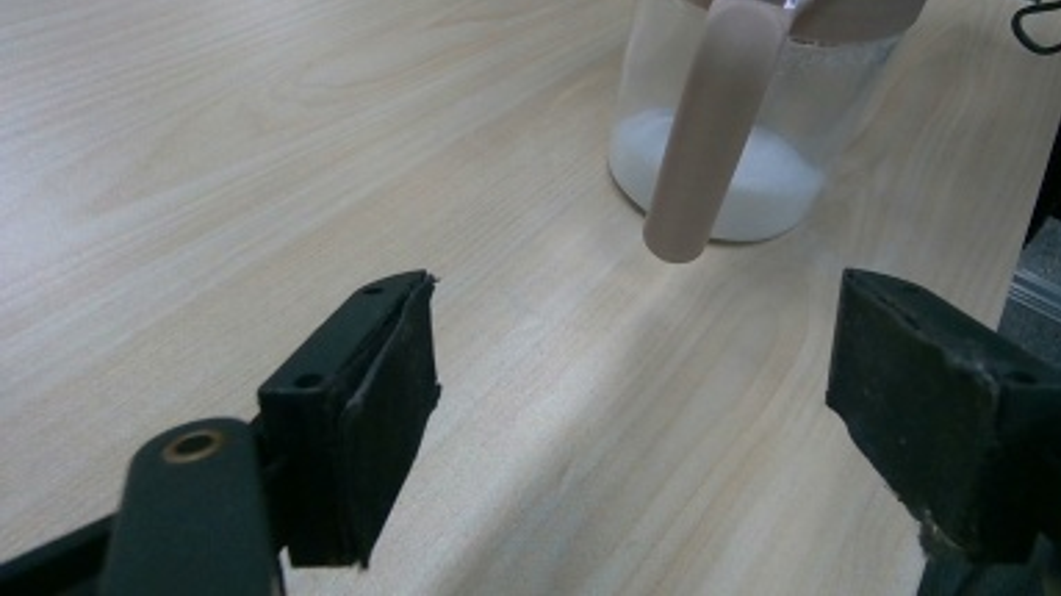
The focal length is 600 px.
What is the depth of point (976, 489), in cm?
7.0
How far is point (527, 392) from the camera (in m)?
0.162
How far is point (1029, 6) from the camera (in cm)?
37.6
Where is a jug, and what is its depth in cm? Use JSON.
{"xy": [777, 9], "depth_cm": 12.8}
